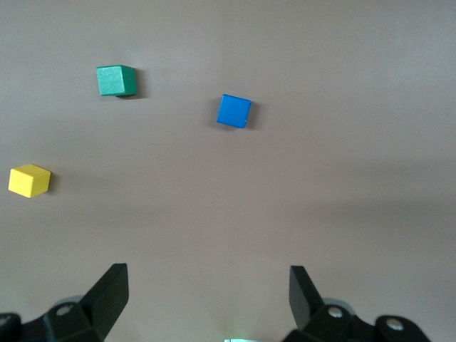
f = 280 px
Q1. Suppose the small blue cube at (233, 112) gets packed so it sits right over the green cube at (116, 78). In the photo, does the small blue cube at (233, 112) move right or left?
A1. Left

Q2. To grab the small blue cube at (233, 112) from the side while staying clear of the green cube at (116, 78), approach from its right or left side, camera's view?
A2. Right

